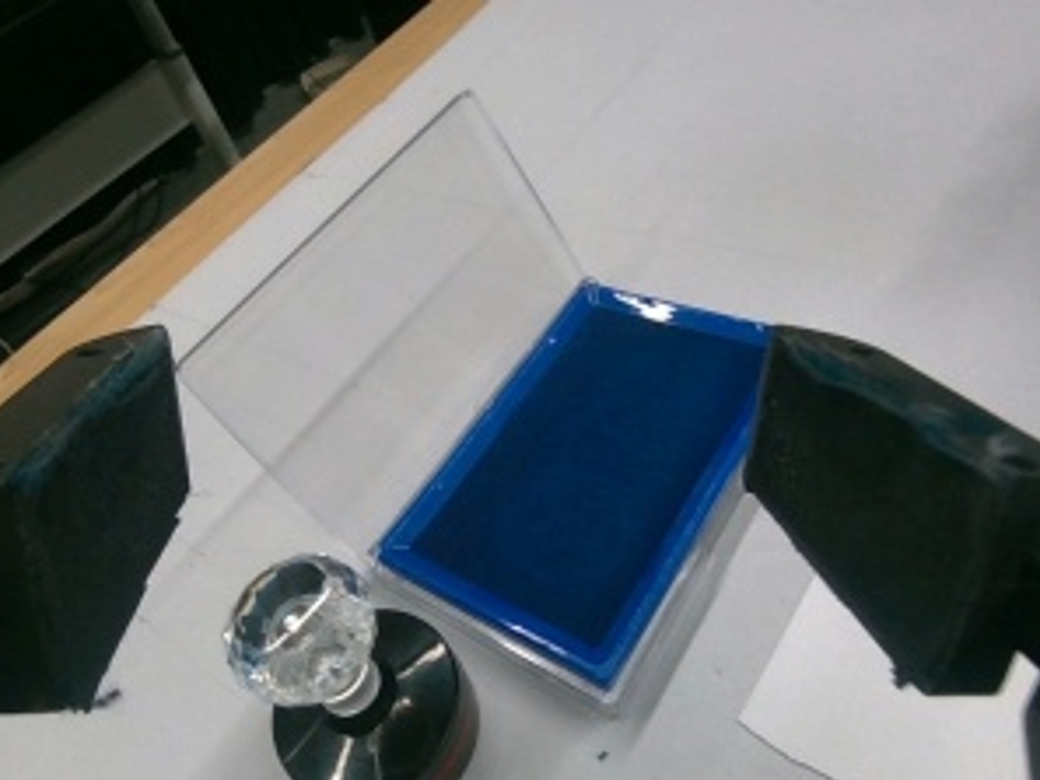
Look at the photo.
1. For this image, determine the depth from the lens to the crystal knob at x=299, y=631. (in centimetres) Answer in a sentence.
Measured from the camera, the crystal knob at x=299, y=631 is 16.4 centimetres away.
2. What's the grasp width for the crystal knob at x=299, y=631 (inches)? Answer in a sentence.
Side to side, the width of the crystal knob at x=299, y=631 is about 1.3 inches.
